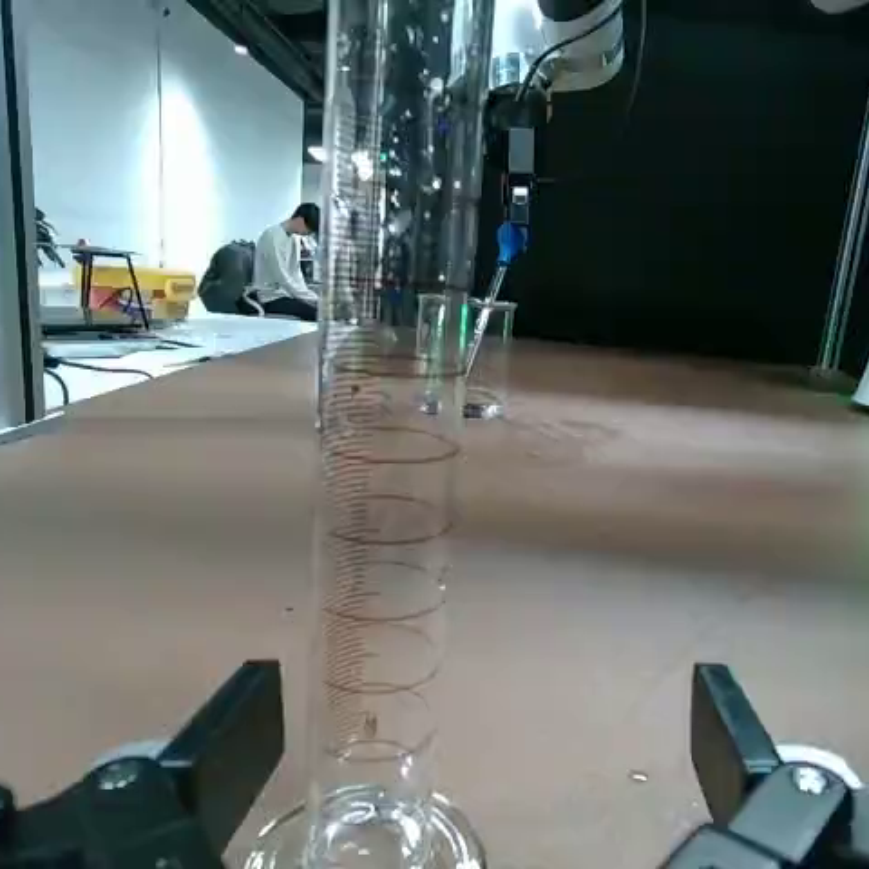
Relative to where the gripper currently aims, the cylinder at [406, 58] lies 0.011 meters to the left and 0.119 meters up.
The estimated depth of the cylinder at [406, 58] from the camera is 0.116 meters.
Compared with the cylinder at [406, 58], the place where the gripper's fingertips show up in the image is lower.
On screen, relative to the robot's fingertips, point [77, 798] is lower.
